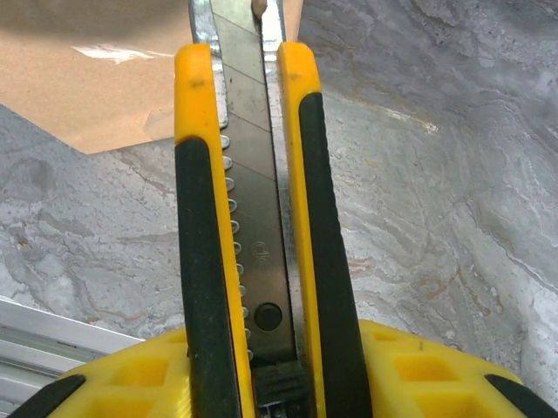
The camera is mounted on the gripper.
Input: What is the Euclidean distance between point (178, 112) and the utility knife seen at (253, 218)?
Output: Around 2.8 centimetres.
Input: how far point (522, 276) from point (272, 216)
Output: Just about 22.3 centimetres.
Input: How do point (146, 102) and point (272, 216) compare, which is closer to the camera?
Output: The nearer one is point (272, 216).
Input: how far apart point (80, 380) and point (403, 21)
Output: I'd say 28.2 centimetres.
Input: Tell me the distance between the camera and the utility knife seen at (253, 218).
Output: Depth: 7.8 centimetres.
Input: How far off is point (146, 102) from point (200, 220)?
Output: It comes to 13.5 centimetres.
